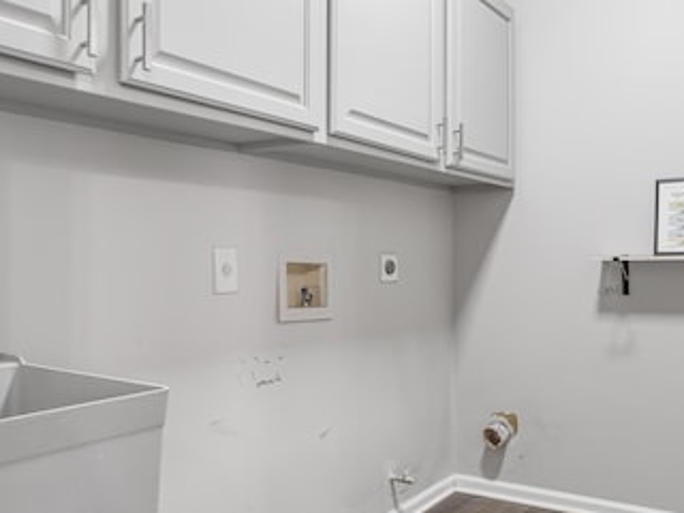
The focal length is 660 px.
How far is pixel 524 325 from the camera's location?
279cm

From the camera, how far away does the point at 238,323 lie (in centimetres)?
197

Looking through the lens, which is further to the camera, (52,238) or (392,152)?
(392,152)

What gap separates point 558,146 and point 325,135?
1284mm

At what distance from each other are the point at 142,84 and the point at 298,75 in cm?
46

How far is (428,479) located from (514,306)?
0.84 meters

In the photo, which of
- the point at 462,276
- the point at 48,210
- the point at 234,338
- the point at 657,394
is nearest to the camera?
the point at 48,210

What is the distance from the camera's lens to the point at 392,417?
2608 mm

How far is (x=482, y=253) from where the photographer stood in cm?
292

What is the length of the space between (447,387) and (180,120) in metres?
1.84

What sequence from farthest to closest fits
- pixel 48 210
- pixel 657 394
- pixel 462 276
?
pixel 462 276 → pixel 657 394 → pixel 48 210

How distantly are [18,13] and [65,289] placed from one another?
2.03 feet

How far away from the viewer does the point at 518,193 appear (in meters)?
2.82

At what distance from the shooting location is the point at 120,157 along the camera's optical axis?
1.70 m

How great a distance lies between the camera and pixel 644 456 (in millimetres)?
2460

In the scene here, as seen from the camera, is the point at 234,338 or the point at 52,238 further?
the point at 234,338

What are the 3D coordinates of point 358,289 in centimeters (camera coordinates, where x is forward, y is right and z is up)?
(244, 7, -12)

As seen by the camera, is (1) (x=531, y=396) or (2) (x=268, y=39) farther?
(1) (x=531, y=396)

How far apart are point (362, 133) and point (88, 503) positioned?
1260mm

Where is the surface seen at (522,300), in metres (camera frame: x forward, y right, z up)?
(2.79, 0.80, -0.19)

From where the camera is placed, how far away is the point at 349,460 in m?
2.39

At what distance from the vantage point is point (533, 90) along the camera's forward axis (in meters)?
2.76

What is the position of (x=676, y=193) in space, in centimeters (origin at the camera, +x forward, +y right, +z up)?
(236, 129, 24)
